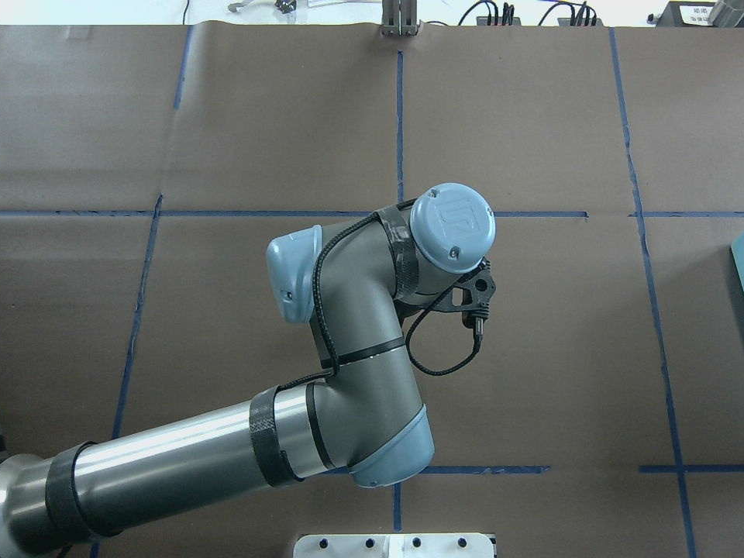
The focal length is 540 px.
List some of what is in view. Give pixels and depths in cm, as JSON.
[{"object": "aluminium frame post", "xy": [398, 17], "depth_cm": 99.1}]
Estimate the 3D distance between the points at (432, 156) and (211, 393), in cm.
52.3
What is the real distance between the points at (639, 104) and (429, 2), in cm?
52.3
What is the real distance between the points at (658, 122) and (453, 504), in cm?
73.6
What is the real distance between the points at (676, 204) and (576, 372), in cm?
34.1
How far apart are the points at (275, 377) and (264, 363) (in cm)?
2.9
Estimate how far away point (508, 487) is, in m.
0.751
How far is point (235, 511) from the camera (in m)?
0.736
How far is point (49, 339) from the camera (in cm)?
81.7
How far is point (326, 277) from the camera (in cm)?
43.8
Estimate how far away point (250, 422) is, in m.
0.439
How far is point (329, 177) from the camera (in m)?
0.926
